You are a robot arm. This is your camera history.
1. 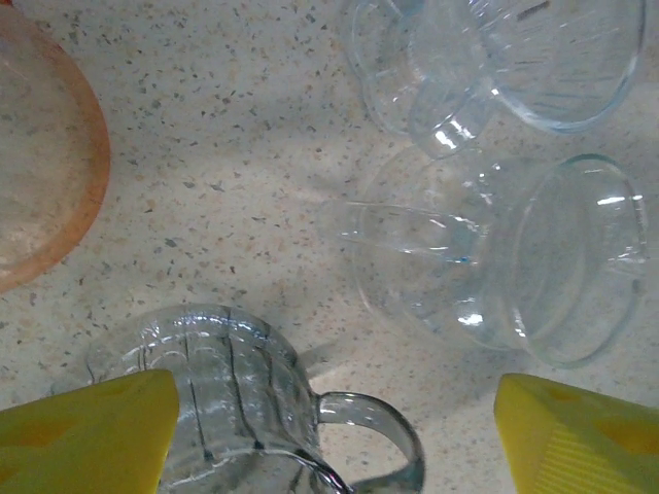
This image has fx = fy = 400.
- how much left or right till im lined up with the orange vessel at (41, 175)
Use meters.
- Left by 0.112 m
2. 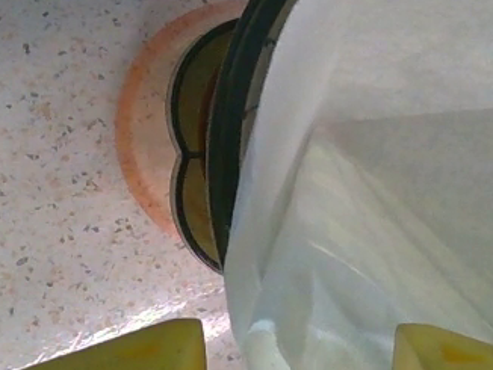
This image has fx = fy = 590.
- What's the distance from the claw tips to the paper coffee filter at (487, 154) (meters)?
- 0.073 m
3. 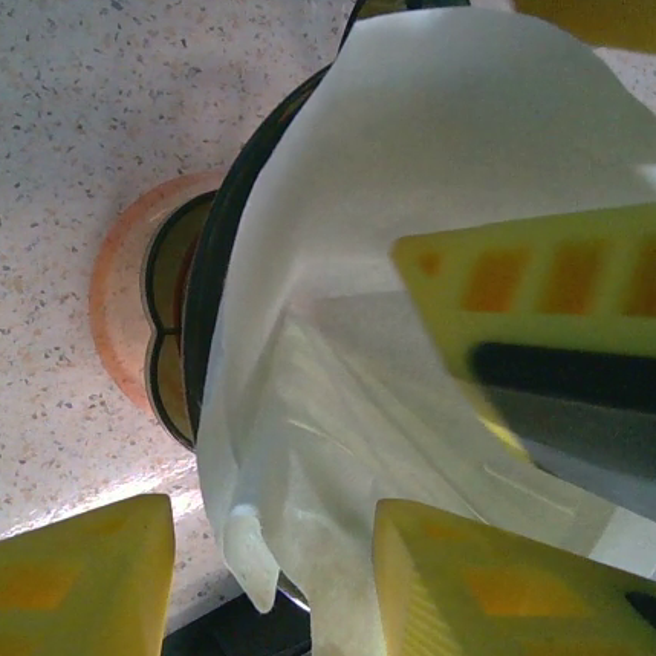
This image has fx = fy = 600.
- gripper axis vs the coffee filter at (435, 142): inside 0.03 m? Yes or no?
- No
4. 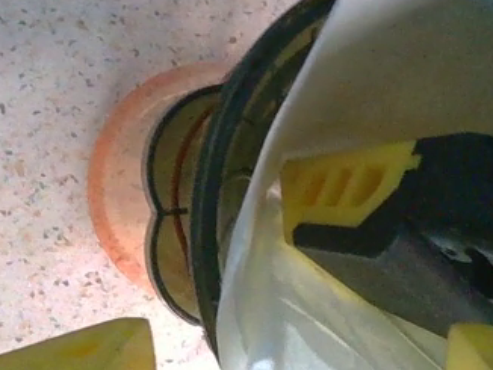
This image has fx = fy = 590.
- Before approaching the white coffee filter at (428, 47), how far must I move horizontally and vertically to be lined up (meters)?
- Right by 0.025 m, up by 0.036 m
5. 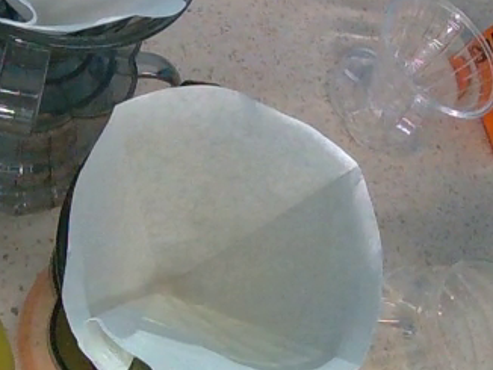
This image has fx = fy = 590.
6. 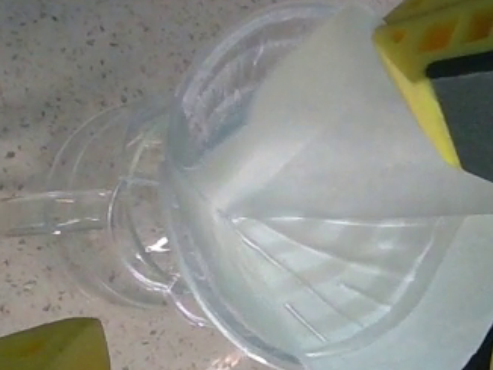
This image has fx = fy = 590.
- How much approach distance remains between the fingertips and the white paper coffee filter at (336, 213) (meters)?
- 0.077 m
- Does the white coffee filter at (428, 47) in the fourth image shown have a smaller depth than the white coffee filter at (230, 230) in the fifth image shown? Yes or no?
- Yes
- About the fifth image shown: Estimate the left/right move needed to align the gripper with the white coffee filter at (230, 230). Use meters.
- Left by 0.027 m
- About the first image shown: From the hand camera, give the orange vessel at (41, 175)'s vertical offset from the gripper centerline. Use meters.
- Up by 0.028 m
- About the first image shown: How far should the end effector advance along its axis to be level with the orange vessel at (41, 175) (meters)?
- 0.077 m
